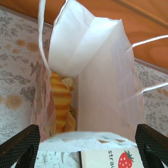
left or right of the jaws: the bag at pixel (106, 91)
Right.
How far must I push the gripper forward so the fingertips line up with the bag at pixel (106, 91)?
16.2 cm.
